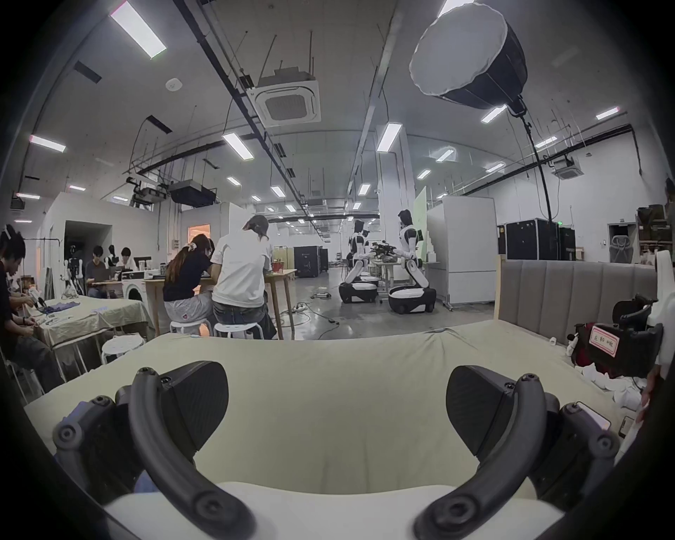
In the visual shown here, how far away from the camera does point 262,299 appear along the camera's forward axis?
4.311 feet

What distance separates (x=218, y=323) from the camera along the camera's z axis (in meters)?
1.188

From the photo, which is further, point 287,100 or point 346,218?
point 346,218

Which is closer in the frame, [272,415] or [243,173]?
[272,415]

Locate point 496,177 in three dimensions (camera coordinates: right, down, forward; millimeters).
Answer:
(5918, -3511, 5418)

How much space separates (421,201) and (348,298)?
2295mm

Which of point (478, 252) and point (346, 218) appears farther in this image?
point (346, 218)

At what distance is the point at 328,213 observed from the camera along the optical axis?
7.900m

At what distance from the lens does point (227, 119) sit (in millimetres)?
3304

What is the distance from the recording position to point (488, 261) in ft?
8.634

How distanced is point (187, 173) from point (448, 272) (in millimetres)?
7982

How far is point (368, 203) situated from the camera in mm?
7314

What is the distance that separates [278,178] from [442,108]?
19.361 feet

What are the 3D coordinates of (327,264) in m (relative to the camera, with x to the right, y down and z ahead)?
(-0.424, -0.216, 7.570)

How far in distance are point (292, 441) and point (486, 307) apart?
3339 mm

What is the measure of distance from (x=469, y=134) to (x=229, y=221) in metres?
8.551

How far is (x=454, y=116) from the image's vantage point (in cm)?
394.1

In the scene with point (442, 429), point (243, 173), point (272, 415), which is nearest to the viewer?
point (442, 429)

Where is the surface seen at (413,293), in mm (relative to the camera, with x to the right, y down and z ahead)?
(1064, 329, 2701)

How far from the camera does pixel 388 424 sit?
366 millimetres

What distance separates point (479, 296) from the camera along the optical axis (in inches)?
106.41

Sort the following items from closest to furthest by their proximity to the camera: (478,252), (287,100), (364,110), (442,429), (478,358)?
(442,429)
(478,358)
(287,100)
(478,252)
(364,110)

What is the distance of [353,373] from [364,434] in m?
0.269
